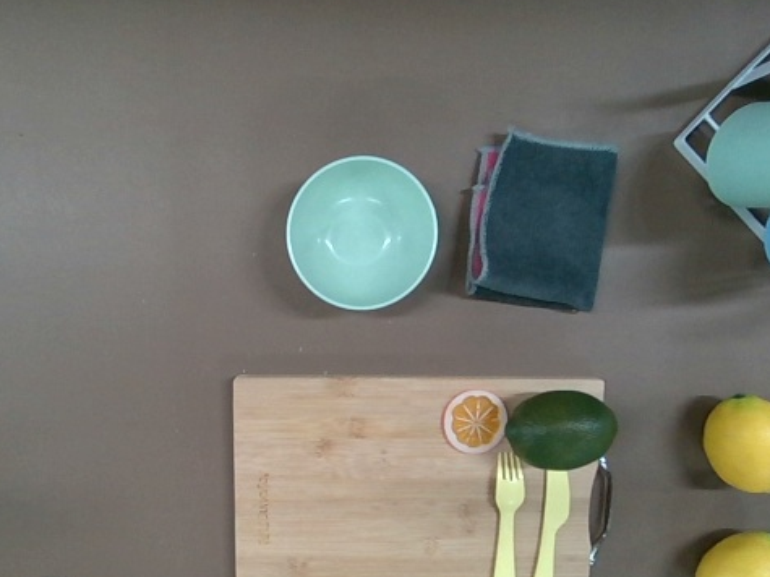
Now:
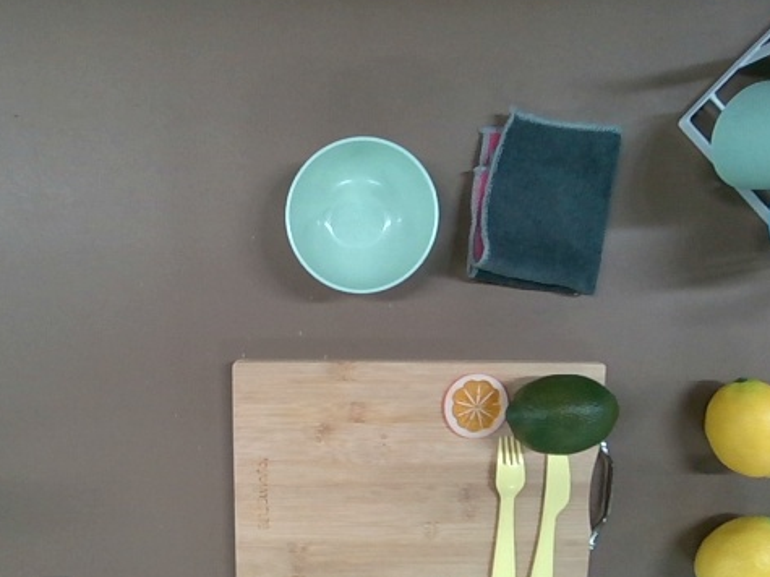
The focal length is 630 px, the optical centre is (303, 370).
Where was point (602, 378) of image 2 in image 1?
[600, 394]
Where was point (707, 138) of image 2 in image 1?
[702, 157]
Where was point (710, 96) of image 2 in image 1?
[705, 116]
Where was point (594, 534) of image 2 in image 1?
[594, 549]
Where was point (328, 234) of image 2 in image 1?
[328, 251]
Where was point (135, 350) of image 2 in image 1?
[136, 366]
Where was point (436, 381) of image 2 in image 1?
[436, 397]
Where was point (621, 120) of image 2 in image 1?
[617, 140]
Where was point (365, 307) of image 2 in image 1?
[365, 323]
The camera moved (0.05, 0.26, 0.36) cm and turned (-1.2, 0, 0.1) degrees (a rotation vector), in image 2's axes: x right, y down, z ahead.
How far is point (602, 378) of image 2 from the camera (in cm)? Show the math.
Match in image 1: (600, 394)
Lens distortion: small
Corrected for the turn = (600, 394) rotated by (1.2, 0, -0.1) degrees = (600, 380)
Shift in x = 600 - 602 = -2 px, too small to triangulate
Estimated depth: about 55.5 cm
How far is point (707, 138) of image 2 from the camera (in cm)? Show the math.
Match in image 1: (702, 157)
Lens distortion: small
Corrected for the turn = (702, 157) rotated by (1.2, 0, -0.1) degrees = (705, 141)
Shift in y = 141 - 138 = 3 px, too small to triangulate
Estimated depth: about 52.9 cm
